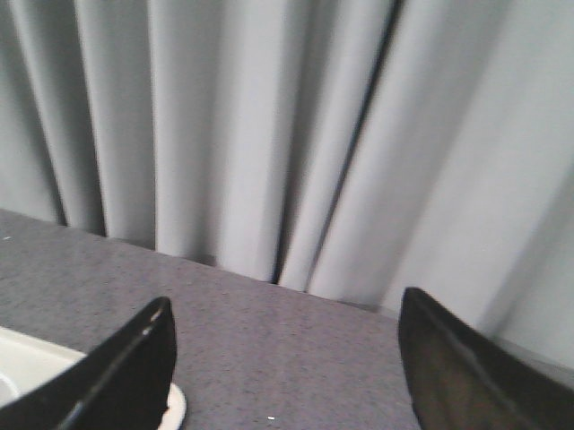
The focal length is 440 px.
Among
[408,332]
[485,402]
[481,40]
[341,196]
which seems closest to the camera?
[485,402]

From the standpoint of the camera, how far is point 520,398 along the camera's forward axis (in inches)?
2.59

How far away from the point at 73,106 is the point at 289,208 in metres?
0.324

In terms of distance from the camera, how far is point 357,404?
52.3 centimetres

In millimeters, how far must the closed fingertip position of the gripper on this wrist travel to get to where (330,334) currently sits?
509

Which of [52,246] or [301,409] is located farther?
[52,246]

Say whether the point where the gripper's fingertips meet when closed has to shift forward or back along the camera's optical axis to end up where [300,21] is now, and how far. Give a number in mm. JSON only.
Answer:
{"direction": "forward", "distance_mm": 344}

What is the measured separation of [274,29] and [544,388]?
0.448m

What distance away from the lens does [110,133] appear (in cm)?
60.3

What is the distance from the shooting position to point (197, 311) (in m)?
0.598

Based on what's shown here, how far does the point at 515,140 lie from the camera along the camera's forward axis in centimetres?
49.0

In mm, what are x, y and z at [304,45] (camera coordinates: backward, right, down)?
(-486, 22, -175)

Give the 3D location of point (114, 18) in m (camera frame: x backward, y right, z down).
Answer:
(-0.526, -0.201, -0.220)

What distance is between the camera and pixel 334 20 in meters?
0.471

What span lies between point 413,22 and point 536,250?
12.66 inches

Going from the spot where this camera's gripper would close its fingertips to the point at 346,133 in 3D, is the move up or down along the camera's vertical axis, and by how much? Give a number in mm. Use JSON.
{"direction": "up", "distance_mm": 115}

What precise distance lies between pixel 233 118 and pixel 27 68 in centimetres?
28.7

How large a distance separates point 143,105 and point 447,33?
0.386 m

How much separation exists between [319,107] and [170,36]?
0.611 ft

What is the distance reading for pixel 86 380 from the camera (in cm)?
7.5

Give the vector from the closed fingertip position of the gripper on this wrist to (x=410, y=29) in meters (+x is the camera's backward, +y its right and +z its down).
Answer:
(-0.326, 0.122, -0.207)

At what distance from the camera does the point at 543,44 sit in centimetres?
44.2

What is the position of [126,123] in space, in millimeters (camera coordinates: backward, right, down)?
(-603, -214, -111)

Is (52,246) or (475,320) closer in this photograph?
(475,320)

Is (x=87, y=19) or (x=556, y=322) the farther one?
(x=556, y=322)

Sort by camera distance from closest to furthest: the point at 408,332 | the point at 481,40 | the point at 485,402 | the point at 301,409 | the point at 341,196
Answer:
the point at 485,402, the point at 408,332, the point at 481,40, the point at 301,409, the point at 341,196

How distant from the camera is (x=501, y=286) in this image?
571 mm
